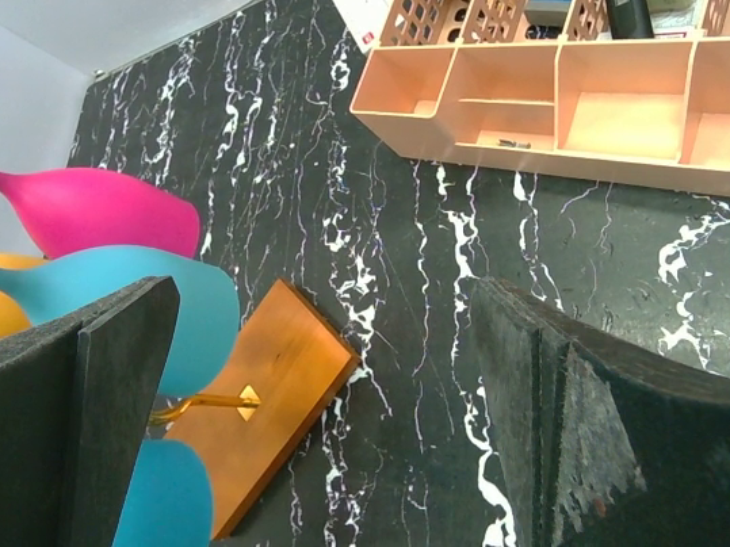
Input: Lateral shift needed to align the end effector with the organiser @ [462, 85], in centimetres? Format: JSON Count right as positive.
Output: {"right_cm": 10}
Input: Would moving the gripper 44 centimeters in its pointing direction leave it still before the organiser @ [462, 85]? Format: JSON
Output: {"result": false}
